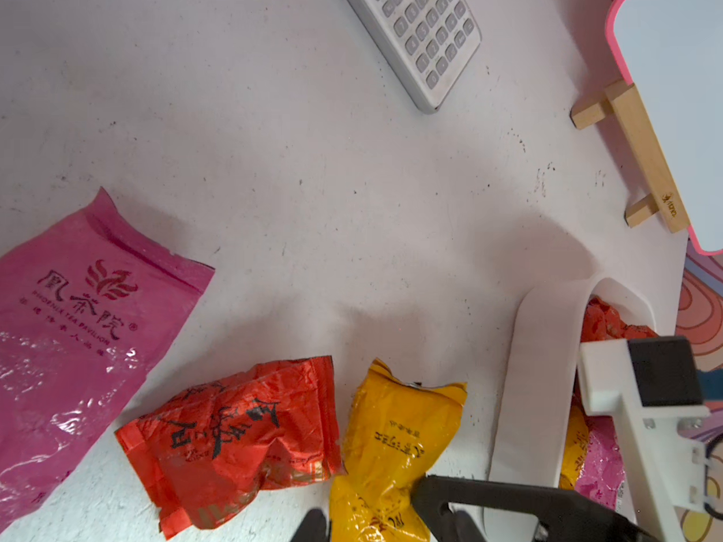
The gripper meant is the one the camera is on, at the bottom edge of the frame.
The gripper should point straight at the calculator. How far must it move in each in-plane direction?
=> right 17 millimeters, then up 138 millimeters
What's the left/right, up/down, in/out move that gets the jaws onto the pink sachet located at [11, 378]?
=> left 121 millimeters, then up 14 millimeters, then forward 41 millimeters
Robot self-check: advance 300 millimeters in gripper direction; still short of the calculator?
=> no
